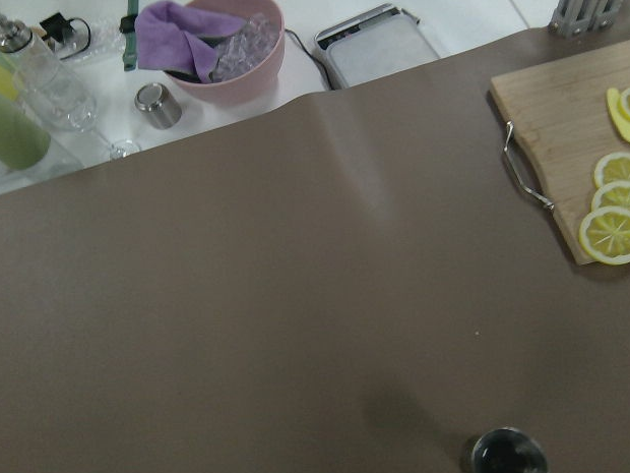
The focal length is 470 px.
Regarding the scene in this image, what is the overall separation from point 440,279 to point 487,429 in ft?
0.476

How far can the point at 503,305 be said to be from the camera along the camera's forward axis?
459 mm

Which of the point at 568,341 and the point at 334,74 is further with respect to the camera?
the point at 334,74

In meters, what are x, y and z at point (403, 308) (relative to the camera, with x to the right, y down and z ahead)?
(0.090, 0.073, 0.475)

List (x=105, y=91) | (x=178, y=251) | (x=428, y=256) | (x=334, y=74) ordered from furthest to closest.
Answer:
(x=105, y=91) > (x=334, y=74) > (x=178, y=251) > (x=428, y=256)

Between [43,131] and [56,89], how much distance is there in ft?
0.273

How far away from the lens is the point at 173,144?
61.2cm

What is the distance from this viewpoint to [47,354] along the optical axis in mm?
526

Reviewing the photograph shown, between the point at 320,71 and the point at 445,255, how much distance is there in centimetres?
40.4

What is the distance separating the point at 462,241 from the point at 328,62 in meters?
0.376

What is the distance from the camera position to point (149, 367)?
0.499m

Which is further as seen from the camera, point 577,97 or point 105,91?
point 105,91

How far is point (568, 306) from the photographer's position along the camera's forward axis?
447mm

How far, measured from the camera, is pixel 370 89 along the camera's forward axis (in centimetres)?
59.1

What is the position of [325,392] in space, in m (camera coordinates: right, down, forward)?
(0.010, 0.150, 0.456)

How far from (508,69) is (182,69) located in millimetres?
426

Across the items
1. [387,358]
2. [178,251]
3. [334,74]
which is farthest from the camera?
[334,74]

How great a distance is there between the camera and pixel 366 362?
46.1cm

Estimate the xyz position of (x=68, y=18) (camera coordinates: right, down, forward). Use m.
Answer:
(-0.482, -0.426, 0.928)

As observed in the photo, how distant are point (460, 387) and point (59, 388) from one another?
1.363 ft

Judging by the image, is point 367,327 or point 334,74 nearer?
point 367,327

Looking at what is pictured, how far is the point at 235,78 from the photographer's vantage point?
0.668 meters

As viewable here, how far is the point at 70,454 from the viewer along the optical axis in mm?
476
